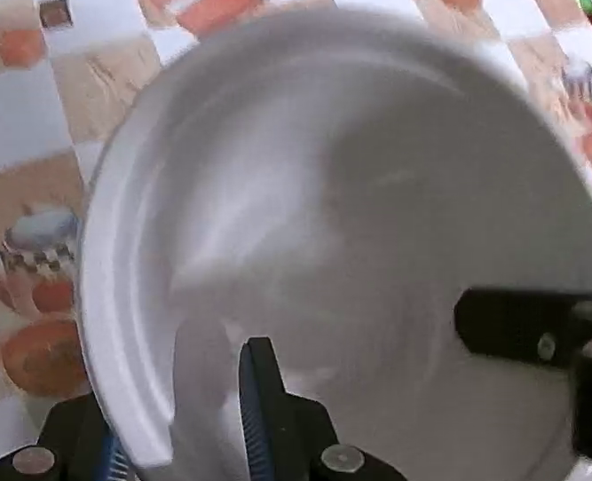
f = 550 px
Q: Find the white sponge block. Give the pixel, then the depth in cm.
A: no white sponge block visible
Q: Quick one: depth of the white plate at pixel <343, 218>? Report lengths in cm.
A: 16.0
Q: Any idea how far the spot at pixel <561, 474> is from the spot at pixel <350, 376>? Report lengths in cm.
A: 6.8
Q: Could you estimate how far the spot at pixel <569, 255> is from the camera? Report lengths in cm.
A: 13.7
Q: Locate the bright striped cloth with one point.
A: bright striped cloth not found
